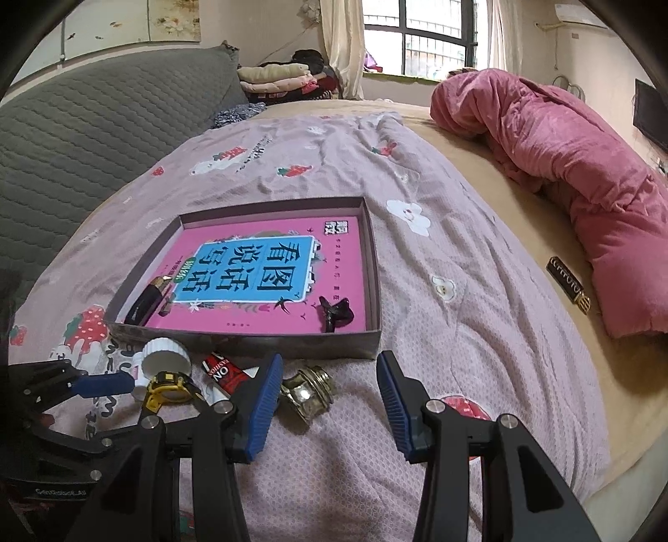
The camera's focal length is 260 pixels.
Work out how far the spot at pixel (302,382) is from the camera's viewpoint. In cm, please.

~17.4 cm

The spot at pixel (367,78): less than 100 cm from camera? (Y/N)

N

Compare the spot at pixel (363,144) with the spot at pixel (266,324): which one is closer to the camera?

the spot at pixel (266,324)

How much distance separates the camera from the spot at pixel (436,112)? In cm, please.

~78.0 cm

